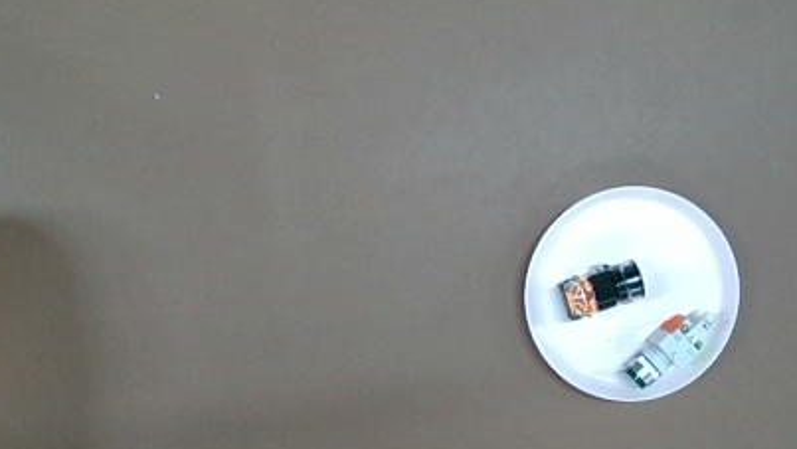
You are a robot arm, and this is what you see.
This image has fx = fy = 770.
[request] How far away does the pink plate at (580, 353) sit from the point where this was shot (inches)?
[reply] approximately 27 inches
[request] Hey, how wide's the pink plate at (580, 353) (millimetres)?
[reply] approximately 185 millimetres
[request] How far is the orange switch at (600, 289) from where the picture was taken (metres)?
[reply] approximately 0.65 metres
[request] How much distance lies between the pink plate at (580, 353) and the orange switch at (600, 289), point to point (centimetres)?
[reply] approximately 6 centimetres
